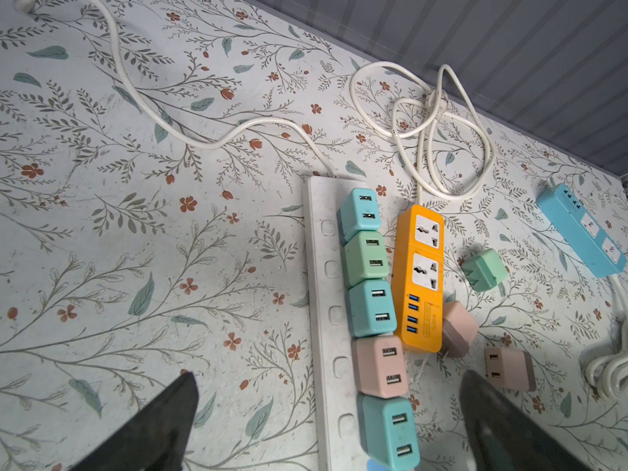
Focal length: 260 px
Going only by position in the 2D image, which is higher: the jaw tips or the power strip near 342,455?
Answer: the jaw tips
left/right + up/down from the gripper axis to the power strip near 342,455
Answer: right: 12 mm and down: 157 mm
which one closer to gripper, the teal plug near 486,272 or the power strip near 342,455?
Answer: power strip
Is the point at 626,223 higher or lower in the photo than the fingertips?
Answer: higher
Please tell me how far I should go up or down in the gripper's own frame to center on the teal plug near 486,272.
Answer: down: 104 mm
